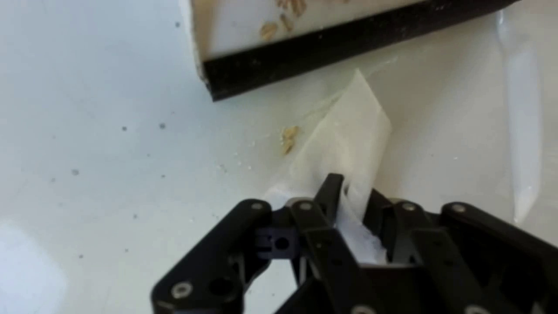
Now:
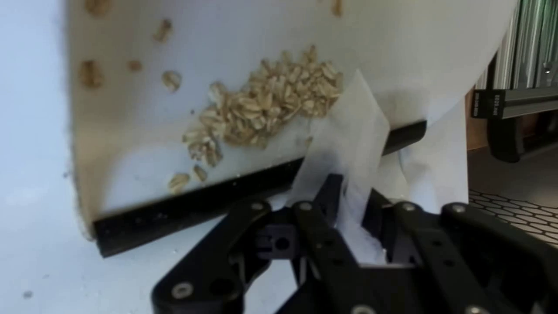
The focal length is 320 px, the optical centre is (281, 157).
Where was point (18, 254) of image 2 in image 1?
[151, 90]
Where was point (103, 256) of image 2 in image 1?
[213, 99]
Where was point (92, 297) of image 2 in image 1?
[207, 134]
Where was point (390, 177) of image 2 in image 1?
[483, 46]
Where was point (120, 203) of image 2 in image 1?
[222, 48]
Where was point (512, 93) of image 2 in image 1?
out of view
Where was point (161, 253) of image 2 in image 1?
[257, 102]
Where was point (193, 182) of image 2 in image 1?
[281, 32]
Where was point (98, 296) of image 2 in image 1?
[212, 135]
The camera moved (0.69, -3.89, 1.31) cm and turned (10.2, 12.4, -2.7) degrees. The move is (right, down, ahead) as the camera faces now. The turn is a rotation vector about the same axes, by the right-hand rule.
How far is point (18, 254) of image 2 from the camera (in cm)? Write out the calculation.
In image 1: (151, 90)
Lens distortion: small
Without the rotation = (151, 90) rotated by (-10.2, -12.4, 2.7) degrees = (68, 135)
Shift in y = 135 - 254 = -119 px
Pixels from centre = 135 - 157 = -22 px
Depth = (focal length × move down - pixels from centre × move ahead) / shift = (320 × (-3.89) - (-22) × 1.31) / (-119) = (-1244.8 - (-28.82)) / (-119) = -1215.98 / (-119) = 10.2 cm
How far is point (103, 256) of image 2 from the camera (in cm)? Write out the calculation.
In image 1: (213, 99)
Lens distortion: small
Without the rotation = (213, 99) rotated by (-10.2, -12.4, 2.7) degrees = (139, 150)
Shift in y = 150 - 256 = -106 px
Pixels from centre = 150 - 157 = -7 px
Depth = (focal length × move down - pixels from centre × move ahead) / shift = (320 × (-3.89) - (-7) × 1.31) / (-106) = (-1244.8 - (-9.17)) / (-106) = -1235.63 / (-106) = 11.7 cm
